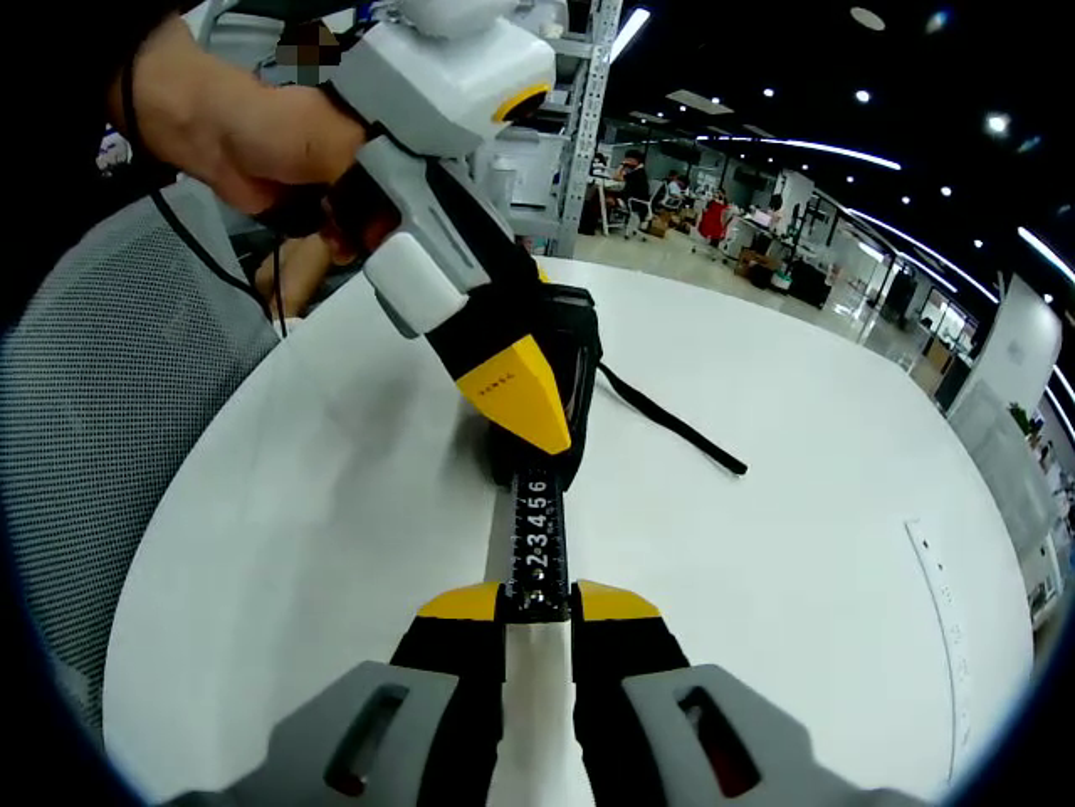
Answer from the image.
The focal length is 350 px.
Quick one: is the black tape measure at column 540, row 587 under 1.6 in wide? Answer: yes
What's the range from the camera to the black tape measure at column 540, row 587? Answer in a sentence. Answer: The z-distance from the camera to the black tape measure at column 540, row 587 is 4 in.
